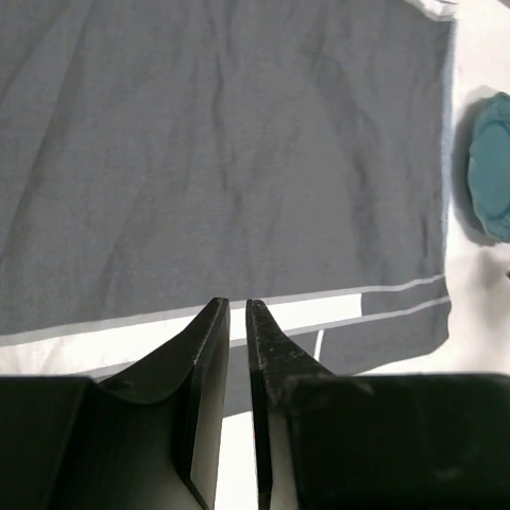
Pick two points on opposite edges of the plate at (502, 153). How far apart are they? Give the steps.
Real size ≈ 19.9 cm
Edges: (498, 240), (506, 95)
Size in pixels = sqrt((506 - 498)^2 + (240 - 95)^2) = 145 px
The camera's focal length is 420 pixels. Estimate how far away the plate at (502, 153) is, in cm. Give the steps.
Depth = focal length * real size / size in pixels = 420 * 19.9 / 145 = 57.6 cm
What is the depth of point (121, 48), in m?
0.275
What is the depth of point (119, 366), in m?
0.287
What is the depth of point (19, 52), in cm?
24.3
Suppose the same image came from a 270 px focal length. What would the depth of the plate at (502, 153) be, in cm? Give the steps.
Depth = focal length * real size / size in pixels = 270 * 19.9 / 145 = 37.1 cm
